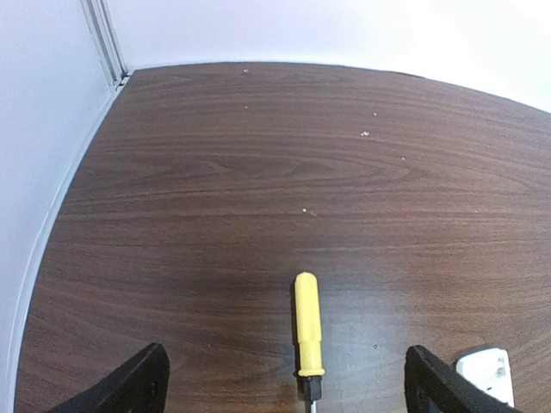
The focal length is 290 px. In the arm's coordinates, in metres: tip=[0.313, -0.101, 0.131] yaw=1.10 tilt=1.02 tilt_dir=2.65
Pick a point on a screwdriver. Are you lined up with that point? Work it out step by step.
Screwdriver: pixel (306, 298)
Spot straight below the gripper: (278, 376)
Offset right in the picture ≈ 0.021 m
Offset up in the picture ≈ 0.059 m
Picture right, in the arm's axes = (cos(yaw), sin(yaw)) = (cos(1.10), sin(1.10)) = (0.454, 0.891)
Picture up, in the arm's axes = (-sin(yaw), cos(yaw)) = (-0.891, 0.454)
Move = offset right · picture right + offset up · picture up = 0.021 · (0.454, 0.891) + 0.059 · (-0.891, 0.454) = (-0.043, 0.045) m
Goal = tip + move = (0.313, -0.101) + (-0.043, 0.045) = (0.270, -0.056) m
Distance to move = √((-0.043)² + 0.045²) = 0.062 m
Lined up (within 0.02 m)? 0.062 ≥ 0.02, so no
